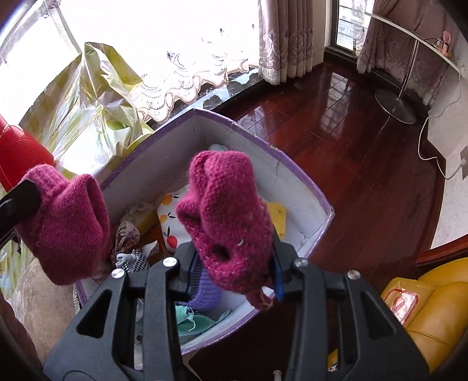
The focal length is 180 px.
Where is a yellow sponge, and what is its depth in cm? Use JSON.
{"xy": [277, 210], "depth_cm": 24.3}
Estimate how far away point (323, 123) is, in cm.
94.3
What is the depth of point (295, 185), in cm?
19.7
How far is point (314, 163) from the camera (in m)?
0.83
